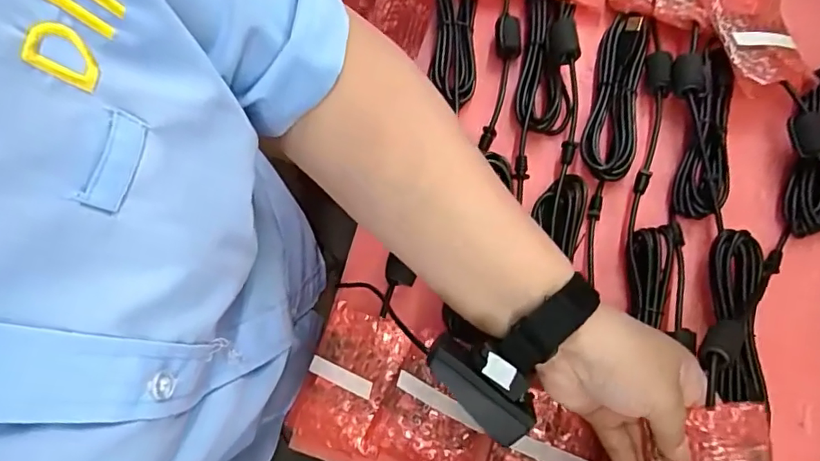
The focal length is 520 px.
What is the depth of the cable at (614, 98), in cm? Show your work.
Endpoints: (632, 15), (601, 182)
Physical size ~ 13.7 cm
Size in the image = sqrt((632 - 601)**2 + (182 - 15)**2) = 170 px
Depth = focal length * physical size / size in the image = 520 * 13.7 / 170 = 41.9 cm
